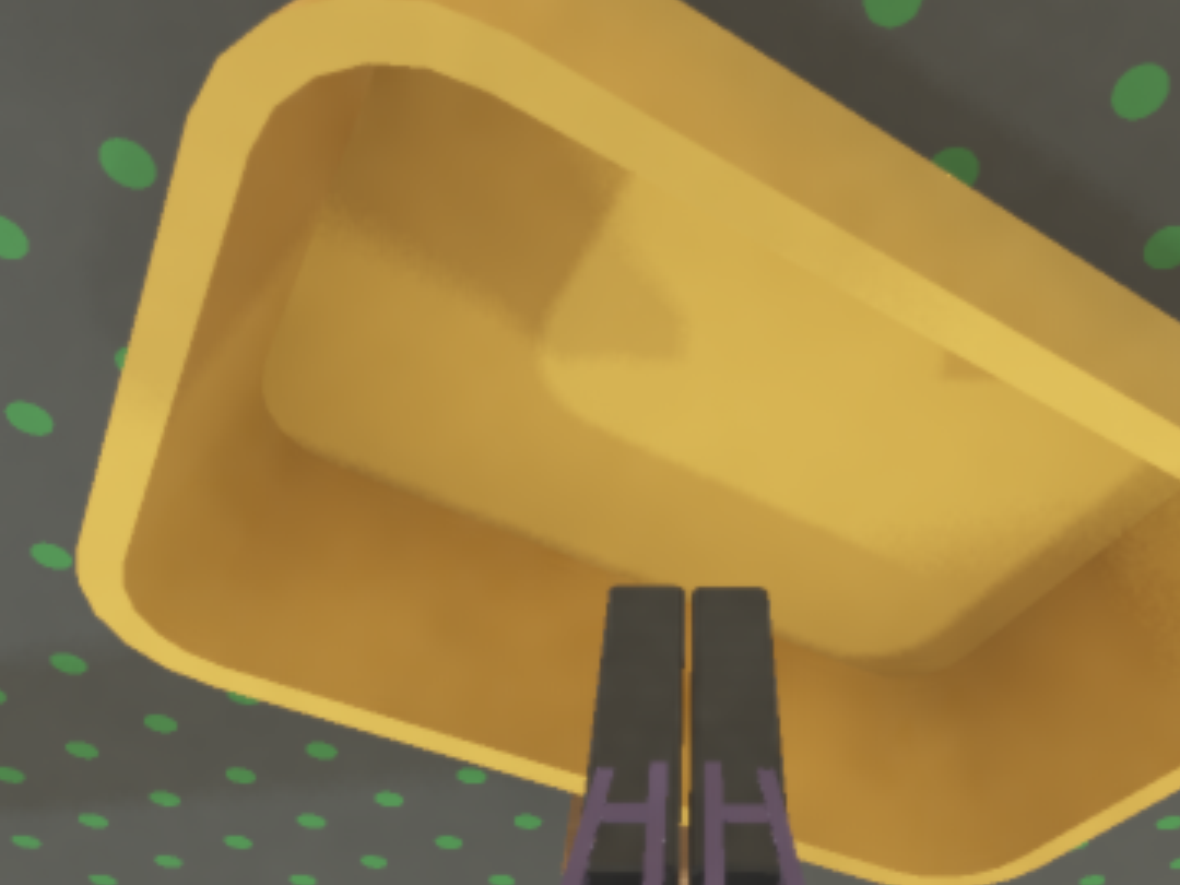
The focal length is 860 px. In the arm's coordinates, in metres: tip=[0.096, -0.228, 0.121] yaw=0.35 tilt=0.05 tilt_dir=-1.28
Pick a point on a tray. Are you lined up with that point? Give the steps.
Tray: pixel (693, 424)
Spot straight below the gripper: (692, 402)
Gap right in the picture ≈ 0.000 m
Gap up in the picture ≈ -0.005 m
Picture right, in the arm's axes = (cos(yaw), sin(yaw)) = (cos(0.35), sin(0.35)) = (0.939, 0.343)
Picture up, in the arm's axes = (-sin(yaw), cos(yaw)) = (-0.343, 0.939)
Move = gap right * picture right + gap up * picture up = 0.000 * (0.939, 0.343) + (-0.005) * (-0.343, 0.939) = (0.002, -0.005) m
Target = tip + move = (0.096, -0.228) + (0.002, -0.005) = (0.098, -0.233) m
Distance to move = sqrt(0.002^2 + (-0.005)^2) = 0.005 m
Lined up (within 0.02 m)? 0.005 < 0.02, so yes
